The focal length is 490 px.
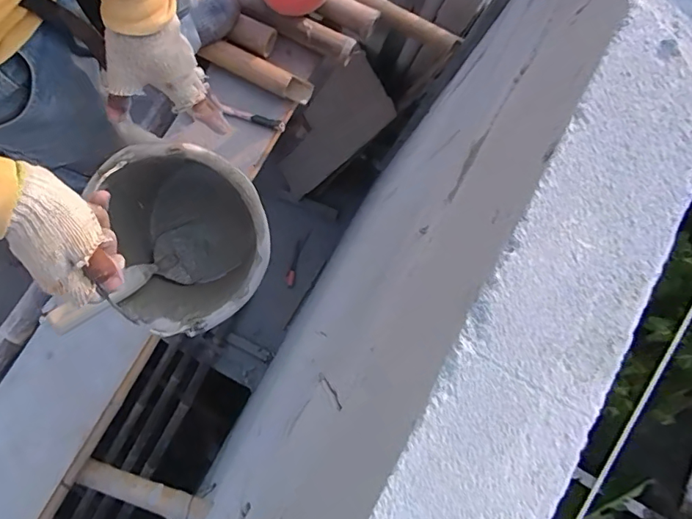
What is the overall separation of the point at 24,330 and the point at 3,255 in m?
0.940

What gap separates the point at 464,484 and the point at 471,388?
0.146 ft

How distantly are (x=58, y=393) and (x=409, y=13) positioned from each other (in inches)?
48.70

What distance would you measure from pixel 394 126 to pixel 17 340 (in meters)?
1.679

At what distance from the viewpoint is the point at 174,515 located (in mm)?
1133

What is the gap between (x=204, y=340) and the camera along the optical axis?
8.503 feet

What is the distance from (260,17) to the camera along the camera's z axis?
1.171 m

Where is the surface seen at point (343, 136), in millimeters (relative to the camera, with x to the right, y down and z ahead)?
(-23, -554, 2172)

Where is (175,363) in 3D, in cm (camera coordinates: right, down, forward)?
(-92.4, 54.9, 260.4)

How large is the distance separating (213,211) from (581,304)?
20.99 inches

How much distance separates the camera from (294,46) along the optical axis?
3.960 feet

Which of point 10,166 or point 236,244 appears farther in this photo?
point 236,244

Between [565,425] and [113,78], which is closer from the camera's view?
[565,425]

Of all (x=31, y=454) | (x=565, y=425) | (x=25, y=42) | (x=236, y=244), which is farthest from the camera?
(x=31, y=454)

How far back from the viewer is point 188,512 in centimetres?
114.0

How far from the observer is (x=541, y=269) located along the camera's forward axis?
10.98 inches

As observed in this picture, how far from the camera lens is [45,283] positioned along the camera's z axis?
0.375 meters

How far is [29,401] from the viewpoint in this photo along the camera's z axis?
3.483ft

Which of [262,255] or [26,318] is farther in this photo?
[26,318]

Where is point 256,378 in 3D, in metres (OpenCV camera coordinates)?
(-0.487, 0.613, 2.639)

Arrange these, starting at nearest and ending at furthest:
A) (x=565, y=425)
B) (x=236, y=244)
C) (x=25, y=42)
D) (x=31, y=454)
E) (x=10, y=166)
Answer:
(x=565, y=425) < (x=10, y=166) < (x=25, y=42) < (x=236, y=244) < (x=31, y=454)

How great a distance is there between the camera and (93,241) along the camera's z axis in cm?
37.4

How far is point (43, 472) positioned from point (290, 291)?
1793 mm
